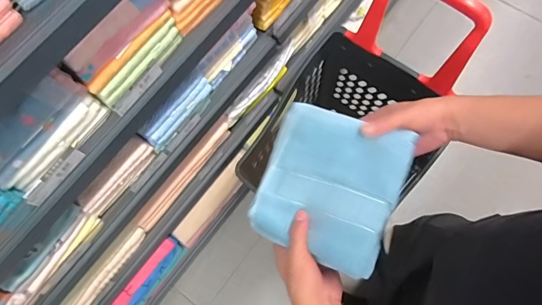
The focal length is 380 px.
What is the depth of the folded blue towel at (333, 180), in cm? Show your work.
Edges: (407, 130), (352, 279)
Real size ≈ 20.4 cm
Apparent size = sqrt((407 - 352)^2 + (279 - 130)^2) = 159 px
Distance = focal length * real size / apparent size = 380 * 20.4 / 159 = 48.8 cm
